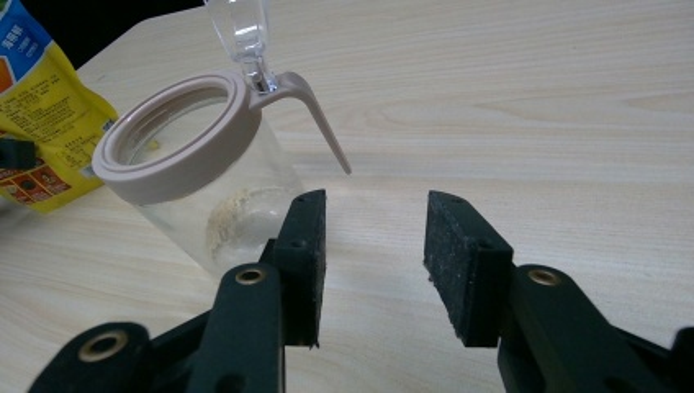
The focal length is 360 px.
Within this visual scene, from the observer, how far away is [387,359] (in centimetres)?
15.9

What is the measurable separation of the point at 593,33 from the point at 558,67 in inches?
1.93

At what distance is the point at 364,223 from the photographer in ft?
0.699

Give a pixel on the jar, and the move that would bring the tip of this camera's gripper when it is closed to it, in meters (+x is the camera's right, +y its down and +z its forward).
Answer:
[203,189], offset (-0.070, -0.010, 0.041)

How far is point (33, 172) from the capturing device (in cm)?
30.0

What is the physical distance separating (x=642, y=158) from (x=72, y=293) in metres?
0.363

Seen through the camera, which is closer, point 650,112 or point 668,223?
point 668,223

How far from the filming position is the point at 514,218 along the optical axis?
18.6 cm

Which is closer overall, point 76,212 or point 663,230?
point 663,230

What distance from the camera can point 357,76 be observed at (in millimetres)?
324

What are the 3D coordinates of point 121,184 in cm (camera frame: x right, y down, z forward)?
(-9.2, -0.5, 14.6)

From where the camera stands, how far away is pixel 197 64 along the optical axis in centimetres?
46.0

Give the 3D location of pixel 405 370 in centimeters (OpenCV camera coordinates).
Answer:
(2.5, 7.6, 15.4)

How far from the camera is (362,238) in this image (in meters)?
0.207

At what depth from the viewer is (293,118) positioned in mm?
309

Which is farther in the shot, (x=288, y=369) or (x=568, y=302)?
(x=288, y=369)

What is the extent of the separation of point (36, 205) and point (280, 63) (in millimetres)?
268

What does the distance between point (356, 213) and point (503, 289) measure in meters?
0.147
